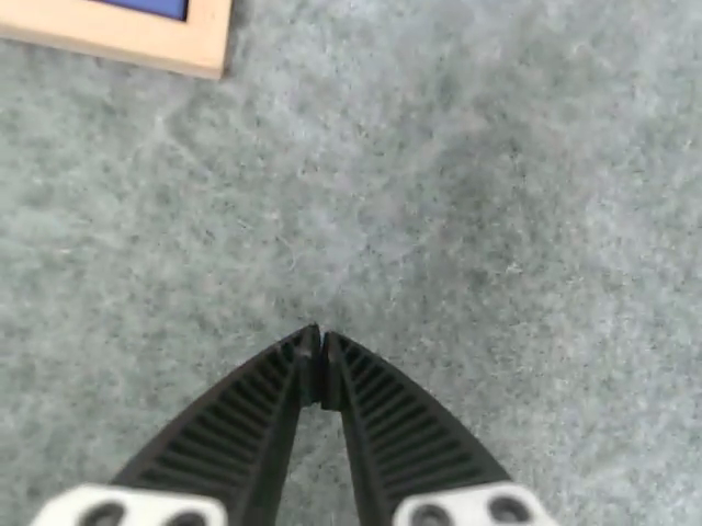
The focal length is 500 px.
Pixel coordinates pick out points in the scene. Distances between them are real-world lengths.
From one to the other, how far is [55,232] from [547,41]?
147 mm

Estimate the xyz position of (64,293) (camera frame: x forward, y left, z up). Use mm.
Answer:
(117, 66, -8)

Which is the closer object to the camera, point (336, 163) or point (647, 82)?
point (336, 163)

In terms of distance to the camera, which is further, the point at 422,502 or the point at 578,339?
the point at 578,339

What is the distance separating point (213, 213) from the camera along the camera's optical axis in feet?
0.416

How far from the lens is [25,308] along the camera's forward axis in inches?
4.52

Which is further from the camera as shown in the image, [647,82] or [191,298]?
[647,82]

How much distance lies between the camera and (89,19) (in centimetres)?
11.8

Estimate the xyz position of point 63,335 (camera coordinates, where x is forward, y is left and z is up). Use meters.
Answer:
(0.117, 0.066, -0.018)

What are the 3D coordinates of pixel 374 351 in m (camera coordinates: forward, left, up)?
(0.139, -0.008, -0.026)

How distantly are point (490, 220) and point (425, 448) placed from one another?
0.081 meters

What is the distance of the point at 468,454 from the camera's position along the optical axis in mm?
85

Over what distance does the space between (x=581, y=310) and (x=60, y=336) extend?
144 mm

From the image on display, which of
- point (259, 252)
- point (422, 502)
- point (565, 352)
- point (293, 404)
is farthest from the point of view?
point (565, 352)

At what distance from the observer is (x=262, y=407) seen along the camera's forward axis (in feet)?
0.321

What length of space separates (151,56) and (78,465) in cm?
9.8

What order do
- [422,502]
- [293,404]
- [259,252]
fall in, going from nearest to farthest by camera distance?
[422,502]
[293,404]
[259,252]

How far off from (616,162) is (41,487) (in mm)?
183

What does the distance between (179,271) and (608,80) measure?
14.2cm

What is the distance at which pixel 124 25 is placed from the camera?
0.385 feet

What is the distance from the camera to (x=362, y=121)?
0.139 metres

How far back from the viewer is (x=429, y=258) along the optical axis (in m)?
0.142

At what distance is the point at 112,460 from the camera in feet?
0.391
